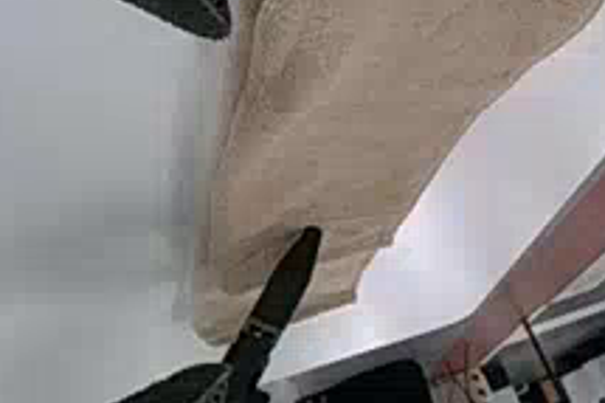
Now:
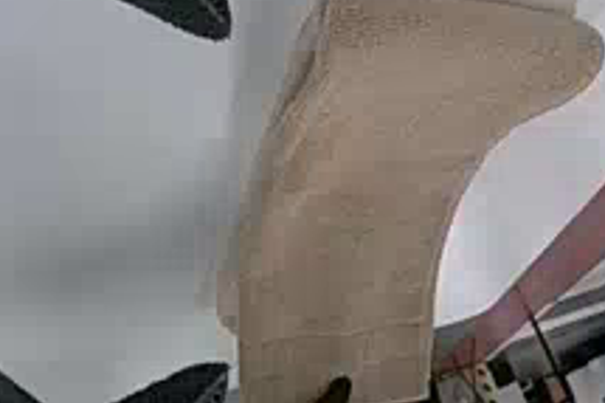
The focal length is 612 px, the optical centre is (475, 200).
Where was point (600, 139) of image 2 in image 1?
[573, 138]
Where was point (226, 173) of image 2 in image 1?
[170, 178]
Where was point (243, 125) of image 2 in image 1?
[182, 127]
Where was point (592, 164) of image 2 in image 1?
[566, 165]
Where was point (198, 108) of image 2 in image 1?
[129, 110]
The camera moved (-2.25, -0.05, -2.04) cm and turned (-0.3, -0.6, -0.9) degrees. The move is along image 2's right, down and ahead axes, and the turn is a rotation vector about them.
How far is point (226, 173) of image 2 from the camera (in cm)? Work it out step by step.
In image 1: (170, 178)
Lens distortion: small
With the camera's turn undone = (170, 178) rotated by (0.3, 0.6, 0.9) degrees = (178, 170)
Disparity in x = 178 − 226 = -48 px
Pixels from centre = 178 − 475 = -297 px
Depth = (focal length × move right − pixels from centre × move ahead) / disparity = (612 × (-2.25) − (-297) × (-2.04)) / (-48) = (-1377 − 605.88) / (-48) = -1982.88 / (-48) = 41.3 cm
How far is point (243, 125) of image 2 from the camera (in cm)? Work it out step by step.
In image 1: (182, 127)
Lens distortion: small
With the camera's turn undone = (182, 127) rotated by (0.3, 0.6, 0.9) degrees = (191, 120)
Disparity in x = 191 − 243 = -52 px
Pixels from centre = 191 − 475 = -284 px
Depth = (focal length × move right − pixels from centre × move ahead) / disparity = (612 × (-2.25) − (-284) × (-2.04)) / (-52) = (-1377 − 579.36) / (-52) = -1956.36 / (-52) = 37.6 cm
